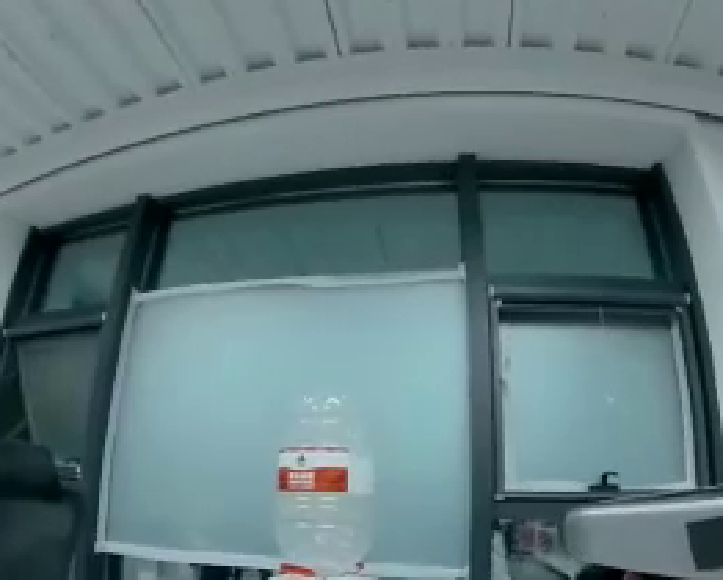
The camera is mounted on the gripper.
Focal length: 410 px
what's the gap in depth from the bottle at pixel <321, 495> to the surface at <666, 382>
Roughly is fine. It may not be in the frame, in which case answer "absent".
0.6 m.
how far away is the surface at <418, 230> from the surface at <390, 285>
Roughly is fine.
0.3 m.
